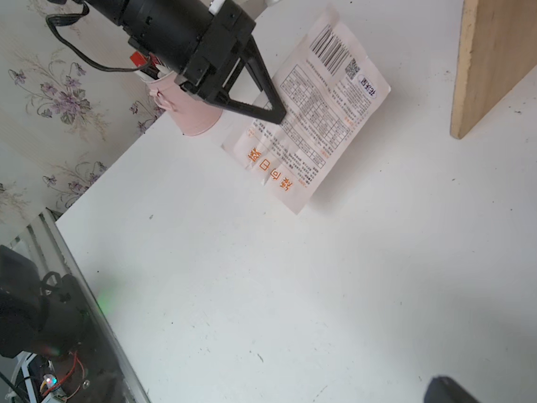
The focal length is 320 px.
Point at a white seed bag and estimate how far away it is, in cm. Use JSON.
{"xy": [322, 128], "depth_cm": 33.7}
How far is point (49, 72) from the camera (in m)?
0.562
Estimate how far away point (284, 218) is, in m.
0.415
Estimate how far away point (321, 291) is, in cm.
34.8
